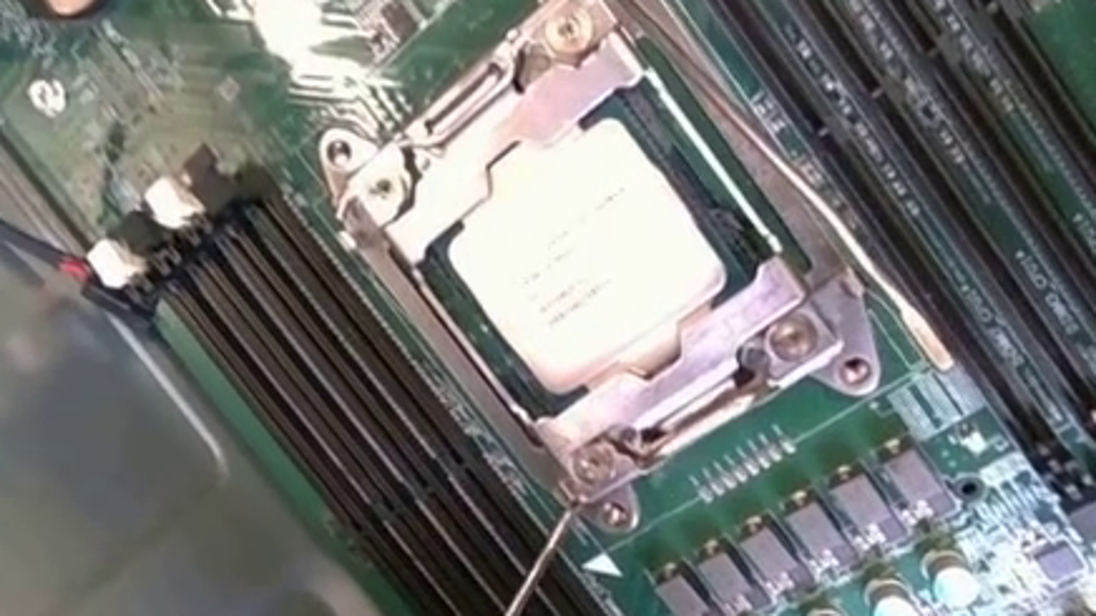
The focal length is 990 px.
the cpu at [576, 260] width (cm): 4.2
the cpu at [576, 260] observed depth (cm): 18.9
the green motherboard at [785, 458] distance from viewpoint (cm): 19.9
